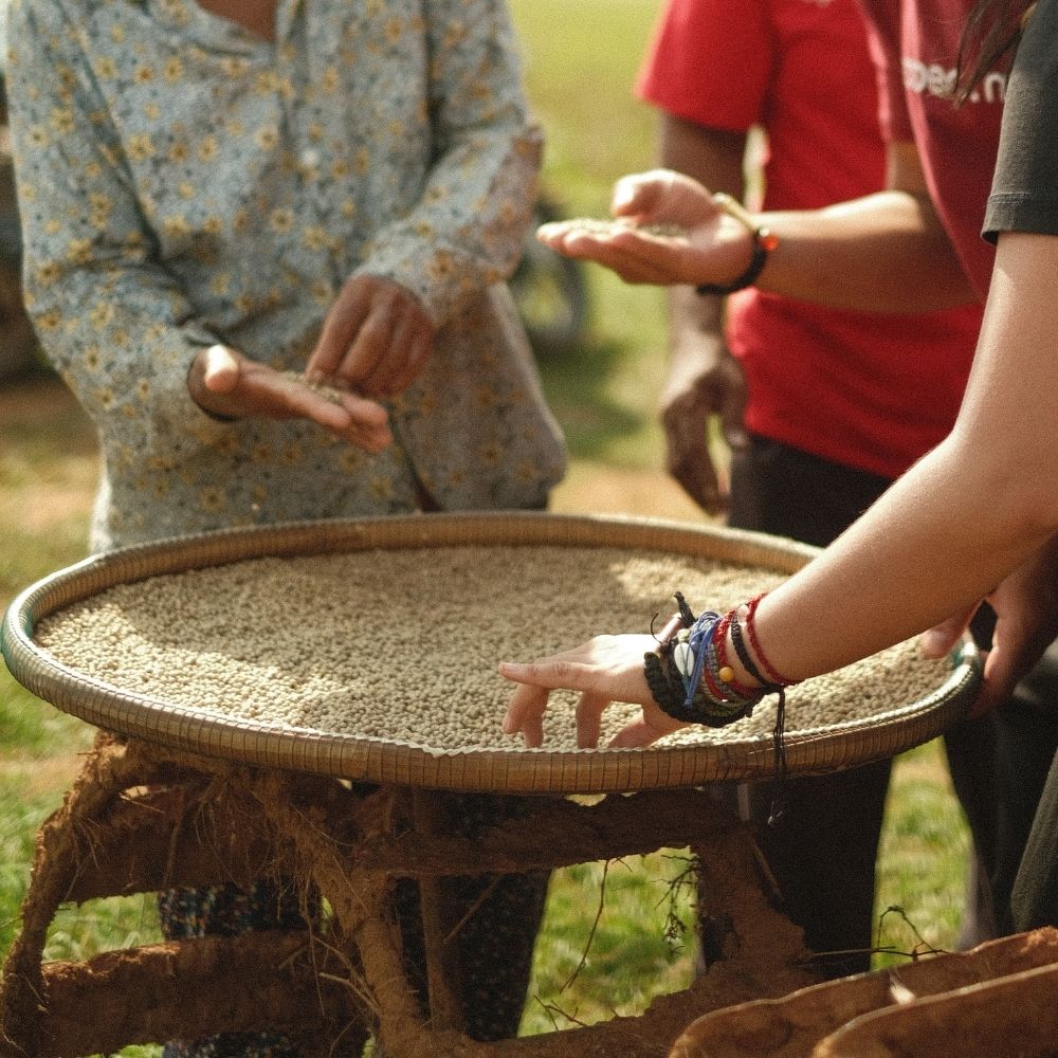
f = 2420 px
farthest of the beaded bracelet located at (x=696, y=672) and the leather cord bracelet located at (x=759, y=249) - the leather cord bracelet
width of the leather cord bracelet located at (x=759, y=249) in scene - 0.07 m
max dimension of the beaded bracelet located at (x=696, y=672) - 0.08 m
